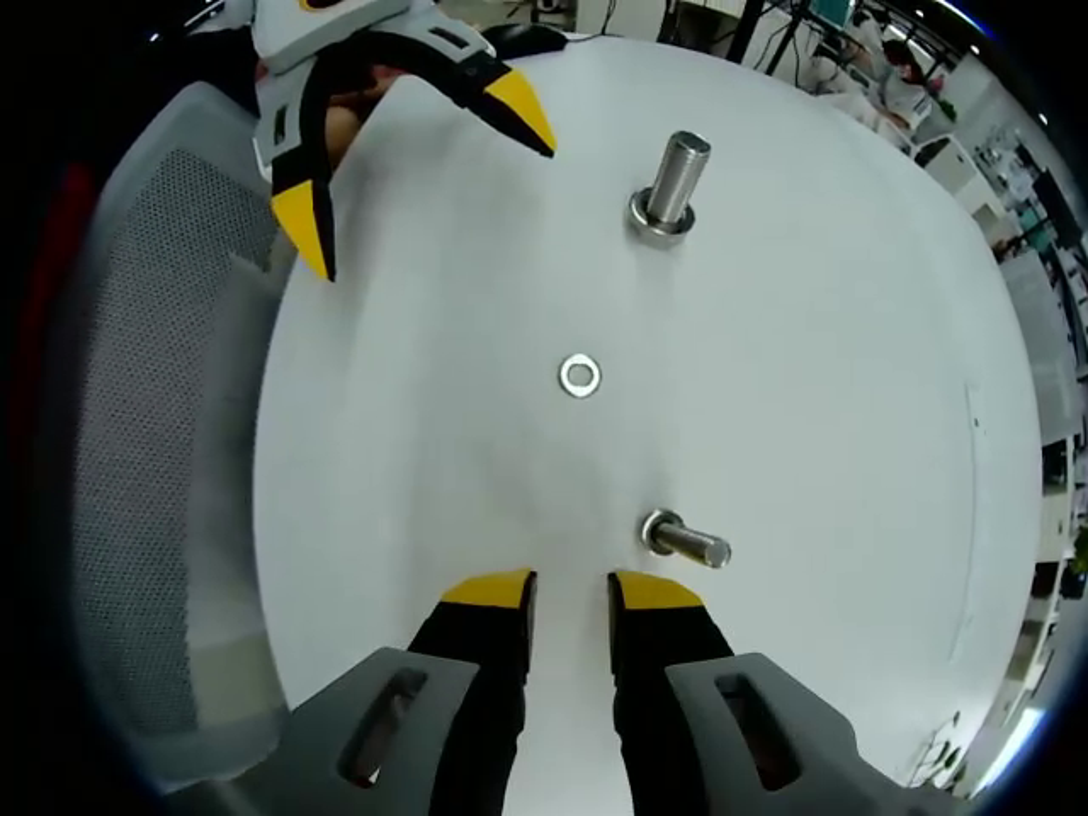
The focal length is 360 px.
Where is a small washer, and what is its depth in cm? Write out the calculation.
Position in the image: (580, 391)
Opposite edges: (564, 360), (594, 390)
Apparent size = √((594 - 564)² + (390 - 360)²) = 42 px
Physical size ≈ 1.9 cm
Distance = focal length · physical size / apparent size = 360 · 1.9 / 42 = 16.3 cm
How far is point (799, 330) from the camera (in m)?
0.169
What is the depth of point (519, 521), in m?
0.148
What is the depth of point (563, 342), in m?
0.163
